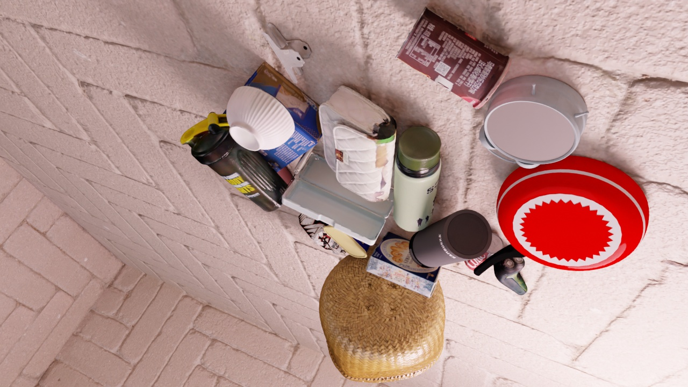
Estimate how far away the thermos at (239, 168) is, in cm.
92.1
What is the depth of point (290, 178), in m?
0.906
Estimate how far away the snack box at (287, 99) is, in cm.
91.5
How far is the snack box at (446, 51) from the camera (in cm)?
59.9
